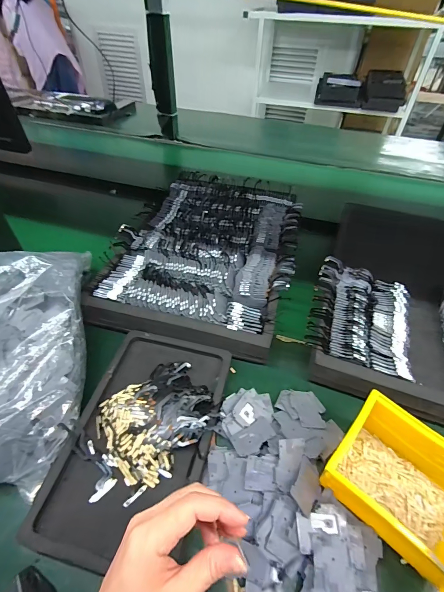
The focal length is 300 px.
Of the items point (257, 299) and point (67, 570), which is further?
point (257, 299)

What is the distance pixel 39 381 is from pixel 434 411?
459 mm

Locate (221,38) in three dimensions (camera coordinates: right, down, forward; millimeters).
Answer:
(-4, -1564, 1841)

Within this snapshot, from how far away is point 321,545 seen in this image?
27.9 centimetres

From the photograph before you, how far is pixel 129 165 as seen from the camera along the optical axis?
108.1cm

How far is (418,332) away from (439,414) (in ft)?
0.466

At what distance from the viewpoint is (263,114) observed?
254.0cm

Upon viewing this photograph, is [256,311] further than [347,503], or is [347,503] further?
[256,311]

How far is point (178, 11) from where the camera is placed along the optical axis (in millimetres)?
1637

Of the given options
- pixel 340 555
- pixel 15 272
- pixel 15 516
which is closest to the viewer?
pixel 340 555

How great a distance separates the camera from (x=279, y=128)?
1.677m

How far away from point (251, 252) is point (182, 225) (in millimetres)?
151

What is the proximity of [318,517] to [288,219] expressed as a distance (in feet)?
1.597

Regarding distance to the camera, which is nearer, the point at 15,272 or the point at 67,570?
the point at 67,570

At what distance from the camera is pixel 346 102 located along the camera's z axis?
6.313ft

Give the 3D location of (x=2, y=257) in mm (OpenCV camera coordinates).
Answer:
(-315, -56, 436)

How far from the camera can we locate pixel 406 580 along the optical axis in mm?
287

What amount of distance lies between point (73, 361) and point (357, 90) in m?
2.284

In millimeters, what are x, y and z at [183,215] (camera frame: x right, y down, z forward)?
(-77, -164, 615)

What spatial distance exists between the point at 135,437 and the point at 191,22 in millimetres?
2185

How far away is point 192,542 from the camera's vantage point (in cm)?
22.8

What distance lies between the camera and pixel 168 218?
0.612 m

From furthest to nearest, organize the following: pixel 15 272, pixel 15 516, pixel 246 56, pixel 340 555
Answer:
pixel 246 56, pixel 15 272, pixel 15 516, pixel 340 555
